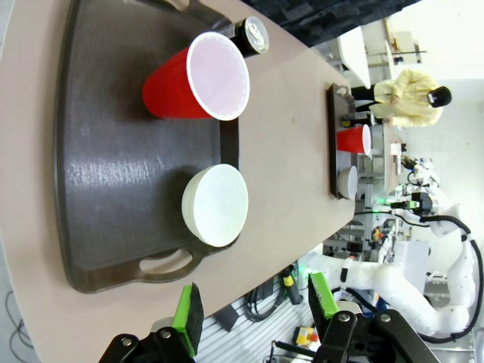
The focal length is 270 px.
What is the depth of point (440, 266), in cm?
294.8
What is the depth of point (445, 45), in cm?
257.8
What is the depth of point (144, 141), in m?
0.352
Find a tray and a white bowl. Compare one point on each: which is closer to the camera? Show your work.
Tray: at (113, 175), depth ≈ 31.6 cm
White bowl: at (215, 205), depth ≈ 38.1 cm
Depths: 31.6 < 38.1
Closer to the camera: tray
